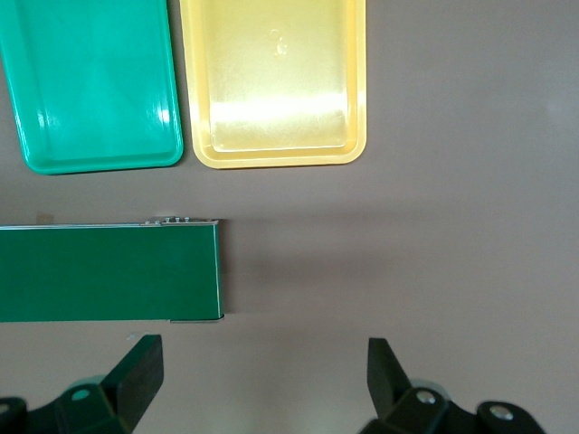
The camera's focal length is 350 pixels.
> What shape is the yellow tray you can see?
Rectangular with rounded corners
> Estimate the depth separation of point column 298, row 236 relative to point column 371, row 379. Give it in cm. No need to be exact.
44 centimeters
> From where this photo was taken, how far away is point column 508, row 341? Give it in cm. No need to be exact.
62 centimeters
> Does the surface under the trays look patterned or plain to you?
Plain grey
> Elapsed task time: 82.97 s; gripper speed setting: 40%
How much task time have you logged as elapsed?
82.97 s
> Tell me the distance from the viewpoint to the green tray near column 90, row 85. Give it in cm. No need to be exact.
54 centimeters
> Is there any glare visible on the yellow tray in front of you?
Yes, a bright reflection shows across the yellow tray.
